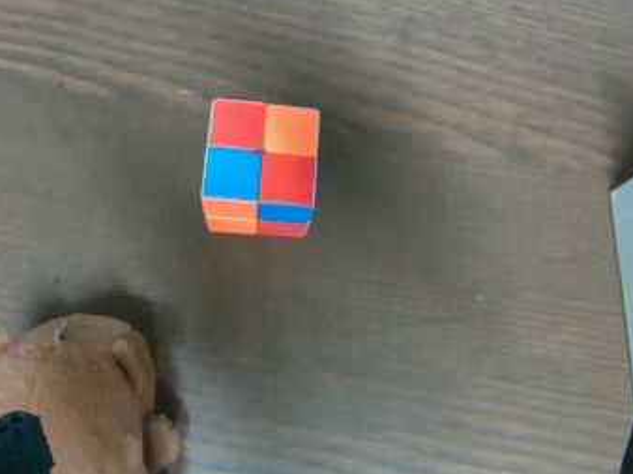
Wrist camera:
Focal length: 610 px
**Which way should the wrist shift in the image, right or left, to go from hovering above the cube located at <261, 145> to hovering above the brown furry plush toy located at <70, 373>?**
Left.

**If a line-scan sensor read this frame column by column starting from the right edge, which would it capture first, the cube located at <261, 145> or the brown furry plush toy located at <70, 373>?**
The cube.

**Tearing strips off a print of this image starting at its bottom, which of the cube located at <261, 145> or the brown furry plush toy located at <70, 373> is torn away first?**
The brown furry plush toy.

